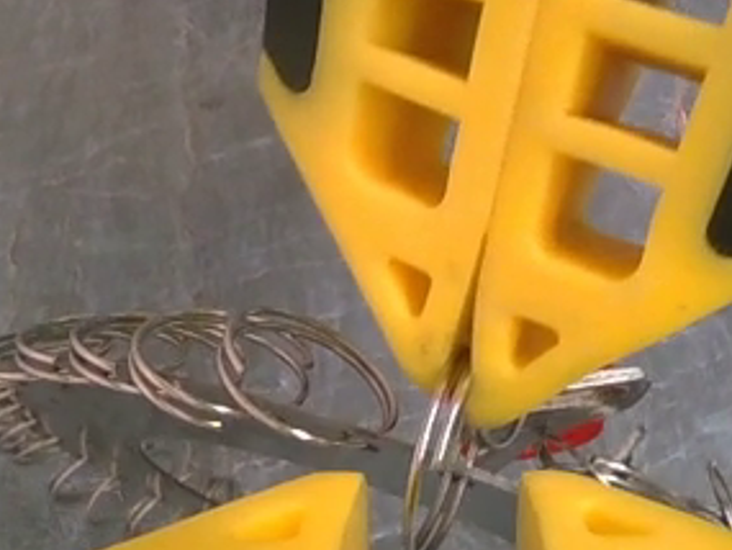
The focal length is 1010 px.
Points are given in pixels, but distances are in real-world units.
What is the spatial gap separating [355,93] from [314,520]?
3.7 centimetres

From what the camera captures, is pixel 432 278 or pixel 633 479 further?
pixel 633 479

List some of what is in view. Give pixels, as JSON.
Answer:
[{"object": "coil", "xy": [170, 386]}, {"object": "thin ring", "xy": [445, 463]}]

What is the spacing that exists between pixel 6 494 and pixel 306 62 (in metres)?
0.224

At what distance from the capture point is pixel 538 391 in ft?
0.325

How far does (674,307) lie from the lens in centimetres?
8.7

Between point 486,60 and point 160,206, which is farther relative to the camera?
point 160,206

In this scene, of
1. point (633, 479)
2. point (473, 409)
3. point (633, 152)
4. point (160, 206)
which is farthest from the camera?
point (160, 206)

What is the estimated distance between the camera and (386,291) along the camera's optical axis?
10.1 cm

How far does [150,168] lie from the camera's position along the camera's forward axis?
1.047 feet

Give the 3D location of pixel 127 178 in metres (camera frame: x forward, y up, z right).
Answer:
(0.319, 0.031, -0.074)

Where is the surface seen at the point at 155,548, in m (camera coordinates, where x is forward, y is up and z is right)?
(0.079, -0.020, -0.016)

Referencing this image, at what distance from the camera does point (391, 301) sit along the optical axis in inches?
3.99

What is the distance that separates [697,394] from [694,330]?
0.018 meters

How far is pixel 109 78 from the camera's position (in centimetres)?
33.5

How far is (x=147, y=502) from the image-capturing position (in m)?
0.276

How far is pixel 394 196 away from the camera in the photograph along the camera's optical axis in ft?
0.312

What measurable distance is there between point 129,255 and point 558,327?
0.760 feet
